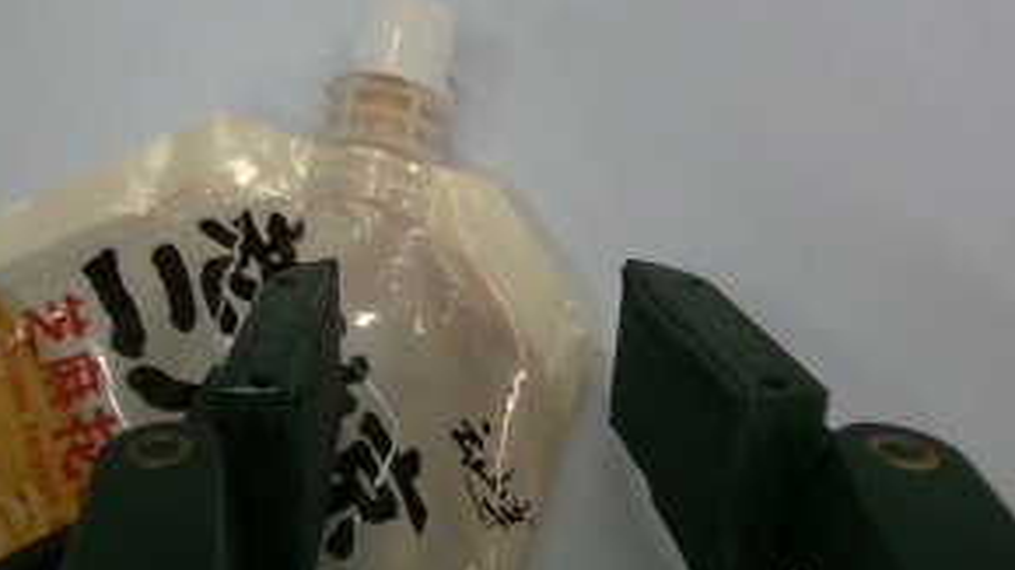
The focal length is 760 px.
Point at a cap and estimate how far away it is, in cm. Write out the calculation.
Pixel: (407, 26)
Opposite edges: (363, 24), (450, 52)
Size in the image = √((450 - 363)² + (52 - 24)²) = 91 px
Actual size ≈ 1.5 cm
Depth = focal length × actual size / size in the image = 760 × 1.5 / 91 = 12.5 cm
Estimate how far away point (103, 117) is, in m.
0.143
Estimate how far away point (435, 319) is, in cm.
11.8
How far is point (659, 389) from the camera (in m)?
0.082
